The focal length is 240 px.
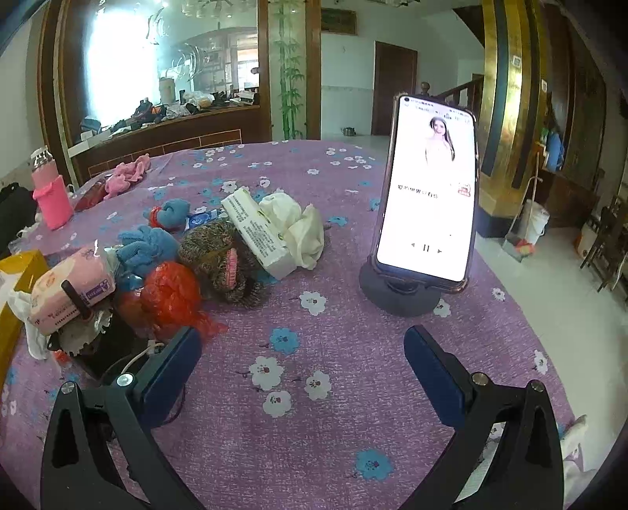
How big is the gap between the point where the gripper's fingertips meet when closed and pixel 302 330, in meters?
0.04

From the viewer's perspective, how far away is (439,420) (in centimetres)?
10.9

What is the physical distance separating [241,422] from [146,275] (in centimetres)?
11.7

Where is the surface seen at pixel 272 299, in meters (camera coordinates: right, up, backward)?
(-0.024, -0.034, -0.191)

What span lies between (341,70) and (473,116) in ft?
13.61

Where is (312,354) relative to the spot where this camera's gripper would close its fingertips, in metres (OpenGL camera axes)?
(0.006, -0.029, -0.025)

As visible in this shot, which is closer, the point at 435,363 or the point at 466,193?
the point at 435,363

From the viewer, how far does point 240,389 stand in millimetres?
133

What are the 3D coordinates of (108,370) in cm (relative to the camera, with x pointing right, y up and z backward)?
(-12.2, -7.2, -10.3)

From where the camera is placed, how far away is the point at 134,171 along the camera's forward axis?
453 mm

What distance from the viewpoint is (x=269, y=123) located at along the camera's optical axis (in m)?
1.00

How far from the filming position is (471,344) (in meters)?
0.15

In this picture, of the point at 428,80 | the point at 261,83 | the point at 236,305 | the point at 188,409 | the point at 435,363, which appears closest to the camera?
the point at 435,363

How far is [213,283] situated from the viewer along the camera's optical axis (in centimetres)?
17.8

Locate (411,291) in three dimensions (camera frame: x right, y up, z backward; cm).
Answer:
(9.5, -3.0, -19.6)

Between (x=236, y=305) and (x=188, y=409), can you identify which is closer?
(x=188, y=409)

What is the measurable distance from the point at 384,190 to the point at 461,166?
0.07 metres

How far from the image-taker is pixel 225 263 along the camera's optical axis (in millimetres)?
176

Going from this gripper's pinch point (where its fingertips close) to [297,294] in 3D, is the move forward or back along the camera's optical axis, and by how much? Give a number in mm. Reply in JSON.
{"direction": "forward", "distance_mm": 66}

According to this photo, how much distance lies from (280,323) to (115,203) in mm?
421

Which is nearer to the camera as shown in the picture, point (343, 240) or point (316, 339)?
point (316, 339)

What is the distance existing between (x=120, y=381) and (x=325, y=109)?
165.70 inches

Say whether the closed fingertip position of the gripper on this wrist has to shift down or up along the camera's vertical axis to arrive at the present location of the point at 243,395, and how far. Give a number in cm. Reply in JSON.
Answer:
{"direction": "down", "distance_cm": 4.9}

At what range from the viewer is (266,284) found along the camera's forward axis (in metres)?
0.20

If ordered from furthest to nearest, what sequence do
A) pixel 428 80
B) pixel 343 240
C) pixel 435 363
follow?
pixel 428 80, pixel 343 240, pixel 435 363

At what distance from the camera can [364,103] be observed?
341.7 centimetres

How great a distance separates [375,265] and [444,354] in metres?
0.09
